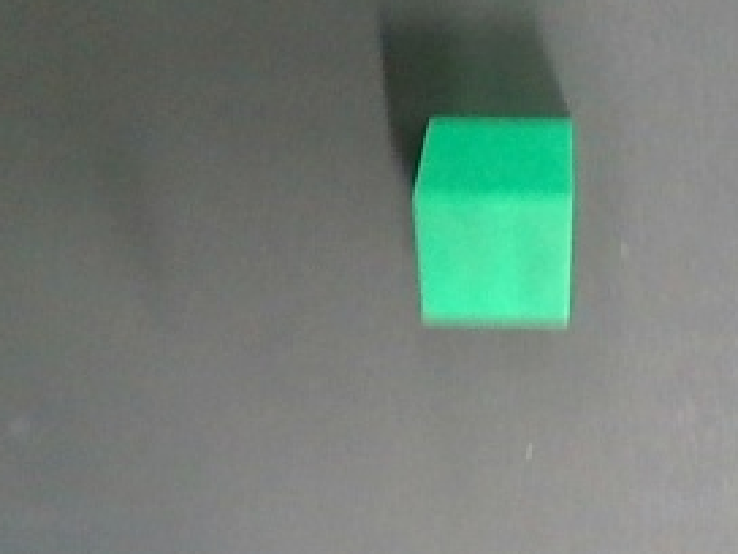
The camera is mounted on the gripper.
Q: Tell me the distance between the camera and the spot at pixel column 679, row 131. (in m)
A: 0.252m
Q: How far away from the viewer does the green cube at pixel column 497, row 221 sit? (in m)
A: 0.235m
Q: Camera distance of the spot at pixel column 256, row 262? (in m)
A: 0.294m
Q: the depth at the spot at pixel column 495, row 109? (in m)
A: 0.257m
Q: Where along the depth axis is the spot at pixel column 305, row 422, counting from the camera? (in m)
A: 0.329m
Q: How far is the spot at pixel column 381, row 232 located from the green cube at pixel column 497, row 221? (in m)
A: 0.054m
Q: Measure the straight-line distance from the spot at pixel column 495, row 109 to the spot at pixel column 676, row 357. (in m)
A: 0.092m
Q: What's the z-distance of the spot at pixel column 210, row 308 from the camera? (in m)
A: 0.307m
